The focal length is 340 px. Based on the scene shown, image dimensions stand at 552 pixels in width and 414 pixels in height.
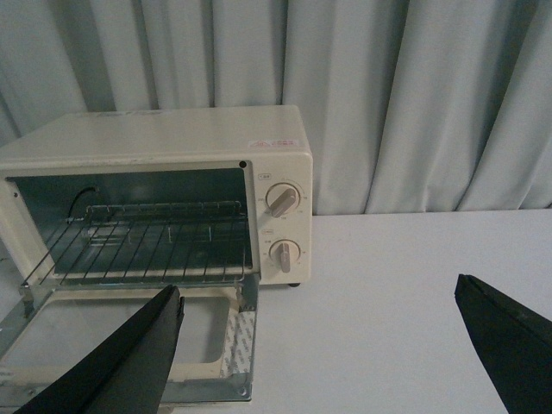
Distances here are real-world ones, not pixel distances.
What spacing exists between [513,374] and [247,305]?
355mm

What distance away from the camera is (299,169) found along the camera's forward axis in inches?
14.09

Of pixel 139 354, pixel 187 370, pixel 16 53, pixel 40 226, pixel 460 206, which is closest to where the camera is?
pixel 139 354

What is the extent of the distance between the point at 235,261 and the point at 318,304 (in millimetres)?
121

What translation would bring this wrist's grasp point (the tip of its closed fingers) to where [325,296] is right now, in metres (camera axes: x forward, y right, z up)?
(0.359, 0.058, -0.091)

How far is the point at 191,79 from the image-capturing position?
49.6cm

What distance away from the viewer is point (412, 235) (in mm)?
573

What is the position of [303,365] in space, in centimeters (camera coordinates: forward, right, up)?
(37.2, 2.9, -16.8)

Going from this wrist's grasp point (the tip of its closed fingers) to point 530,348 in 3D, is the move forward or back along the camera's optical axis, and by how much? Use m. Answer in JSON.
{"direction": "back", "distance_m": 0.027}

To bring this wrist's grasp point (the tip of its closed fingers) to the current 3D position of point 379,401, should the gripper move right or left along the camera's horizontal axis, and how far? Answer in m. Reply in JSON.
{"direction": "right", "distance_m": 0.094}

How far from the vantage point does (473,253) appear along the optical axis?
529 millimetres

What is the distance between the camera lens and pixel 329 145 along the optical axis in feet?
1.803

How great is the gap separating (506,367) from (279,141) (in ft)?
1.063

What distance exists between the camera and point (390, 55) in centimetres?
48.7

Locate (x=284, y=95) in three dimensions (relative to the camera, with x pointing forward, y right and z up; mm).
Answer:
(512, 12, 173)

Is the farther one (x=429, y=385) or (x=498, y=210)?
(x=498, y=210)

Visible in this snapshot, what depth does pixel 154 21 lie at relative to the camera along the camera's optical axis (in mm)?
453

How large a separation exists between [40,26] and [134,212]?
0.279 m

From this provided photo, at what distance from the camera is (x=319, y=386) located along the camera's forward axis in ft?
1.152

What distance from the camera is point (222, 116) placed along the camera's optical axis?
18.62 inches

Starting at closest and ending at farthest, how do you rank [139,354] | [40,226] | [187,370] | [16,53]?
[139,354]
[187,370]
[40,226]
[16,53]

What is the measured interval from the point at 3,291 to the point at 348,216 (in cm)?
54.3

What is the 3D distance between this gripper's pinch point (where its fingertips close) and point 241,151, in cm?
27.4

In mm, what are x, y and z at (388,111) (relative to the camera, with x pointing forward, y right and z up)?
(519, 170, 151)

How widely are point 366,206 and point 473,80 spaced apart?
0.253 m

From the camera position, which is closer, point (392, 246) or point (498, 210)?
point (392, 246)

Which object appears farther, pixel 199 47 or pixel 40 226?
pixel 199 47
